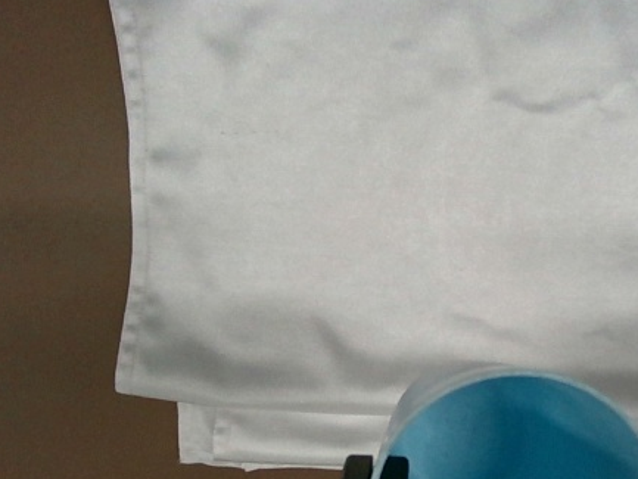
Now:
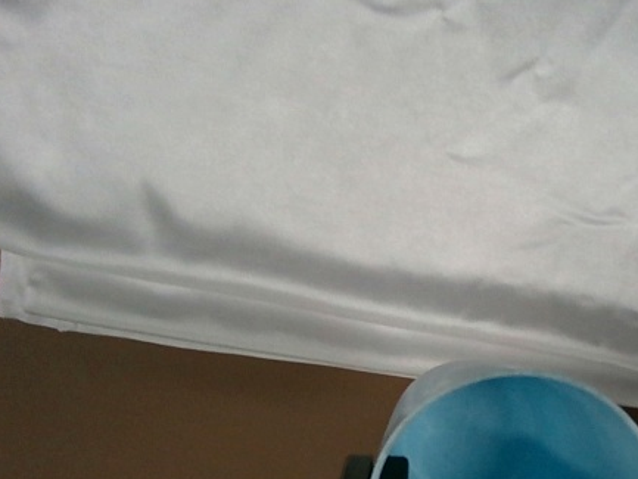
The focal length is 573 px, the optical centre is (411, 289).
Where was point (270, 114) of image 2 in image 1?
[432, 230]
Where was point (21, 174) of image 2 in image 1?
[193, 325]
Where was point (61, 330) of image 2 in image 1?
[248, 470]
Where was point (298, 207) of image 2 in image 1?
[472, 319]
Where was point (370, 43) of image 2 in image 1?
[526, 144]
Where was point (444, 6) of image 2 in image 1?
[598, 95]
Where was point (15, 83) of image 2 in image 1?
[174, 236]
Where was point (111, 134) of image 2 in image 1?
[275, 273]
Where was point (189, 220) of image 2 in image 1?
[364, 347]
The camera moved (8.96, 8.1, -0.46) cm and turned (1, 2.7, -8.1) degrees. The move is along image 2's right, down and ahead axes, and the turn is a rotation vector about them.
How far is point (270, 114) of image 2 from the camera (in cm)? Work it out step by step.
In image 1: (432, 230)
Lens distortion: small
Without the rotation = (432, 230) rotated by (-1, -2.7, 8.1) degrees = (412, 242)
Disparity in x = 412 - 270 = 142 px
Pixels from centre = 412 - 411 = 1 px
Depth = (focal length * move right - pixels from centre * move ahead) / disparity = (573 * 8.96 - 1 * (-0.46)) / 142 = (5134.08 - (-0.46)) / 142 = 5134.54 / 142 = 36.2 cm
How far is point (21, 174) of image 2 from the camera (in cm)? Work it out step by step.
In image 1: (193, 325)
Lens distortion: small
Without the rotation = (193, 325) rotated by (-1, -2.7, 8.1) degrees = (158, 302)
Disparity in x = 158 - 21 = 137 px
Pixels from centre = 158 - 411 = -253 px
Depth = (focal length * move right - pixels from centre * move ahead) / disparity = (573 * 8.96 - (-253) * (-0.46)) / 137 = (5134.08 - 116.38) / 137 = 5017.7 / 137 = 36.6 cm
